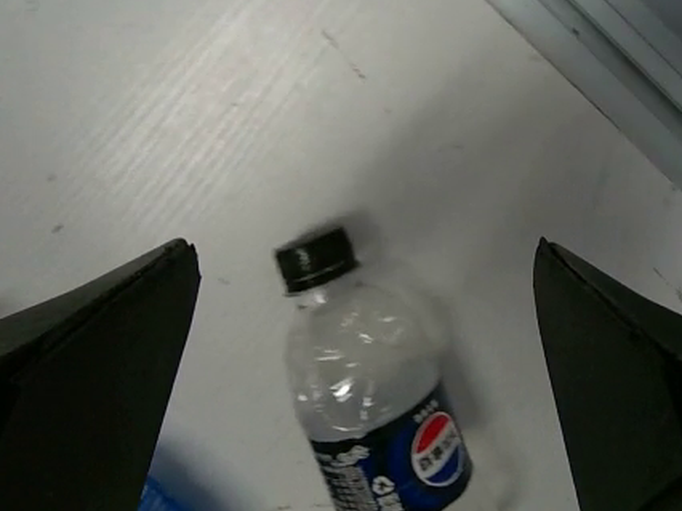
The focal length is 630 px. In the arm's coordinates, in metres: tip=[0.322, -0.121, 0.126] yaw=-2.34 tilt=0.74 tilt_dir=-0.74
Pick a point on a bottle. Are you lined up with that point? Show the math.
Bottle: pixel (375, 414)
Where the gripper would land if lowered vertically: (383, 186)
Offset right in the picture: about -0.001 m
Offset up in the picture: about -0.076 m
Picture right, in the arm's axes = (cos(yaw), sin(yaw)) = (cos(-2.34), sin(-2.34)) = (-0.696, -0.718)
Picture up, in the arm's axes = (-sin(yaw), cos(yaw)) = (0.718, -0.696)
Move = offset right * picture right + offset up * picture up = -0.001 * (-0.696, -0.718) + (-0.076) * (0.718, -0.696) = (-0.054, 0.054) m
Target = tip + move = (0.322, -0.121) + (-0.054, 0.054) = (0.268, -0.067) m
Length of the move = sqrt((-0.054)^2 + 0.054^2) = 0.076 m
Lined up (within 0.02 m)? 0.076 >= 0.02, so no
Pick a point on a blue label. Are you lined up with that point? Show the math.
Blue label: pixel (393, 478)
Where the gripper would land if lowered vertically: (383, 186)
Offset right in the picture: about 0.006 m
Offset up in the picture: about -0.098 m
Picture right, in the arm's axes = (cos(yaw), sin(yaw)) = (cos(-2.34), sin(-2.34)) = (-0.696, -0.718)
Picture up, in the arm's axes = (-sin(yaw), cos(yaw)) = (0.718, -0.696)
Move = offset right * picture right + offset up * picture up = 0.006 * (-0.696, -0.718) + (-0.098) * (0.718, -0.696) = (-0.075, 0.064) m
Target = tip + move = (0.322, -0.121) + (-0.075, 0.064) = (0.247, -0.057) m
Length of the move = sqrt((-0.075)^2 + 0.064^2) = 0.099 m
Lined up (within 0.02 m)? 0.099 >= 0.02, so no
